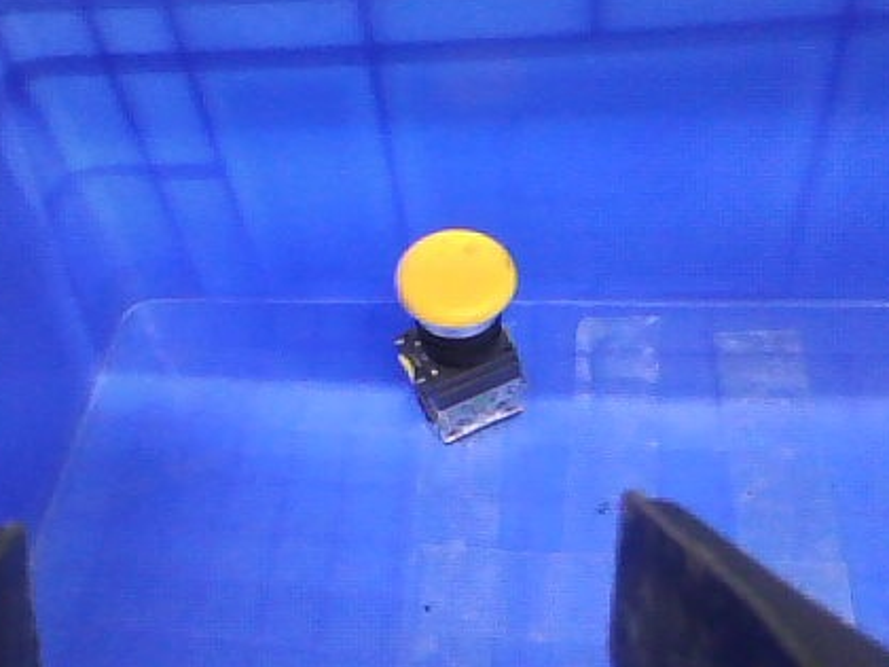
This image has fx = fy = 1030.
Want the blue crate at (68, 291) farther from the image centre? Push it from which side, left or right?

right

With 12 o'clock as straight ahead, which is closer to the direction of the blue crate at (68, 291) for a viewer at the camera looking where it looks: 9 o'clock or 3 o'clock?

9 o'clock

